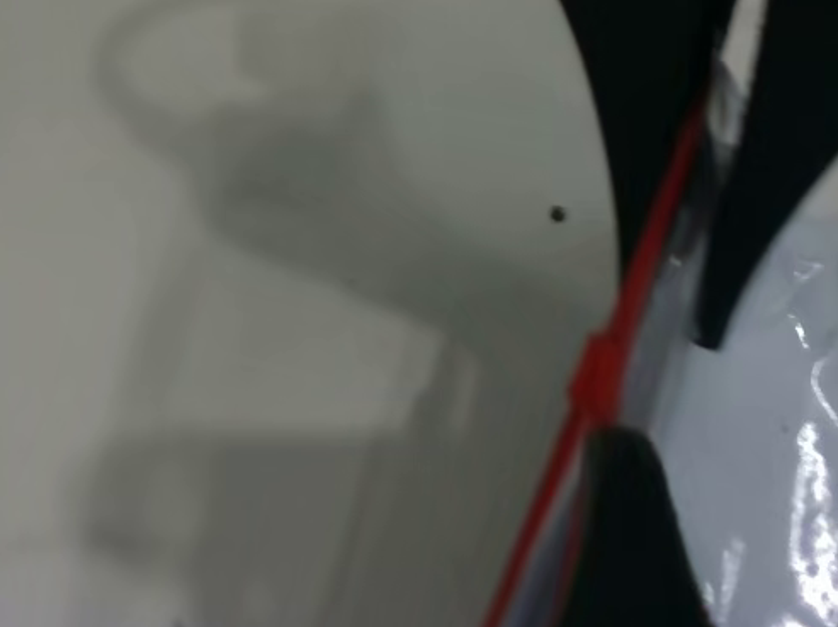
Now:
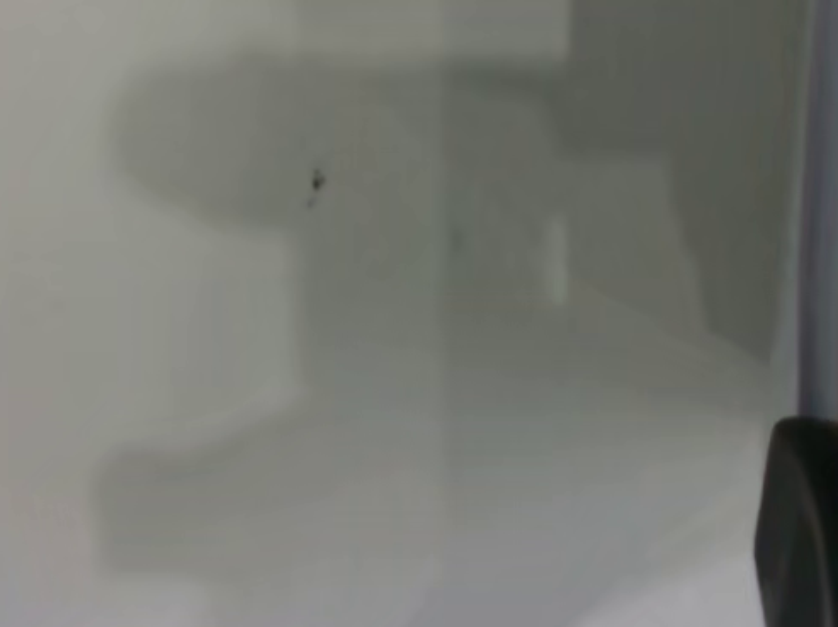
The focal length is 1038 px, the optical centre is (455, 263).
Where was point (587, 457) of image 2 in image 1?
out of view
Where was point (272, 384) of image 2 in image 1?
out of view
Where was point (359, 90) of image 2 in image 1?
[210, 557]
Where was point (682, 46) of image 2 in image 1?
[466, 477]
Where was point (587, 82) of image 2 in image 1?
[395, 517]
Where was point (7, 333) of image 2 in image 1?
out of view
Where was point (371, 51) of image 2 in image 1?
[217, 524]
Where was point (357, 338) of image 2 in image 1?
out of view
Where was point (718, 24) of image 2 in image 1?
[490, 455]
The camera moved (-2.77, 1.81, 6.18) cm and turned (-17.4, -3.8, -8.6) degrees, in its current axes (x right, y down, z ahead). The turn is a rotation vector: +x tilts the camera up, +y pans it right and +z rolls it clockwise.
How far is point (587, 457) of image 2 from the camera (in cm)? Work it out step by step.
Same point in image 1: out of view, so can't triangulate
Depth by eye ≈ 22.1 cm
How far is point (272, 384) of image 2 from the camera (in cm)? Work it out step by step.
Same point in image 1: out of view, so can't triangulate
Depth by eye ≈ 21.1 cm
